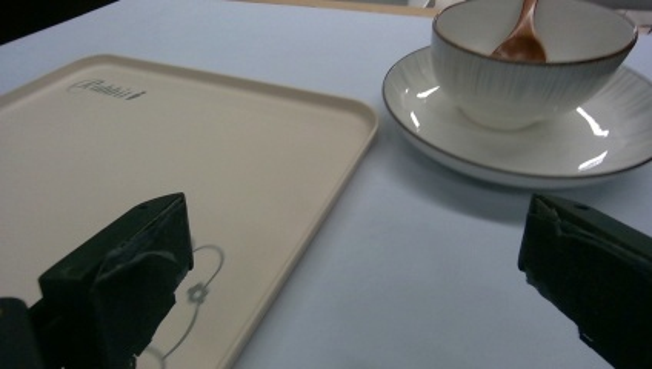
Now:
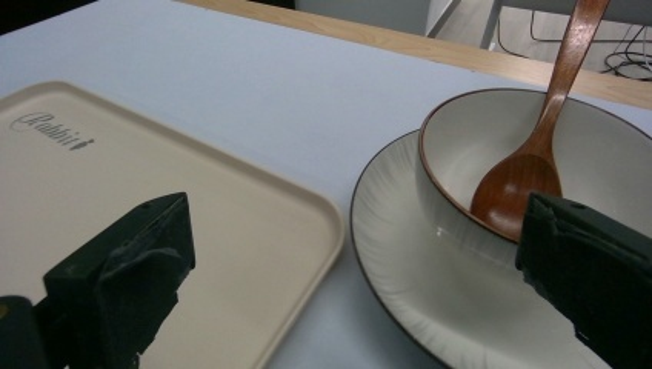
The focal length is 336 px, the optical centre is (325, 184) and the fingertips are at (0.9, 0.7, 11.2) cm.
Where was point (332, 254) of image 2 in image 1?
[369, 137]
